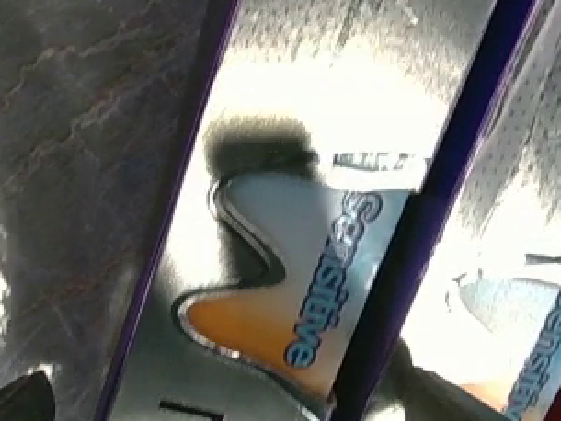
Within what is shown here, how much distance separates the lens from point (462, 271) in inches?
5.88

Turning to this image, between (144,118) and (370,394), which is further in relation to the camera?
(144,118)

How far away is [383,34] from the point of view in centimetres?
13.9

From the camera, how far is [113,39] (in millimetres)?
168

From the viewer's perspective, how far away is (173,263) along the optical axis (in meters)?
0.139

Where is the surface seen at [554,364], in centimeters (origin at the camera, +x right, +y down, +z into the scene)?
(6.0, 3.4, 15.8)

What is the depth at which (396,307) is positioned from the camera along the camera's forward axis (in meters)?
0.150

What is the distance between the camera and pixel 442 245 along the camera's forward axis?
14.8cm

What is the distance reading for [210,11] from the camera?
0.536ft

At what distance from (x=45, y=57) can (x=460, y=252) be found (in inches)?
3.99

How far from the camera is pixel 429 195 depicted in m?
0.150

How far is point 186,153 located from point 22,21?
0.185 ft

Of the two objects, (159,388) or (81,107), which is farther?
(81,107)

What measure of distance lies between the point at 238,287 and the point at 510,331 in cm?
5.9

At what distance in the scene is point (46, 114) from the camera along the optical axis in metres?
0.168

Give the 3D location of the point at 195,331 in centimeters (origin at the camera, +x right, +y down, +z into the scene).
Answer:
(-1.7, 2.4, 14.3)

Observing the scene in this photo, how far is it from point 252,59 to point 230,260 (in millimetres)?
38

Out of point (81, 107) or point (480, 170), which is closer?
point (480, 170)

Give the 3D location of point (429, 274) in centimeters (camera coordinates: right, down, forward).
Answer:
(3.0, 1.3, 14.8)

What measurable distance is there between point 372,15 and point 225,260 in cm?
5.3

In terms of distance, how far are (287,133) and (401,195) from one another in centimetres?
2.6
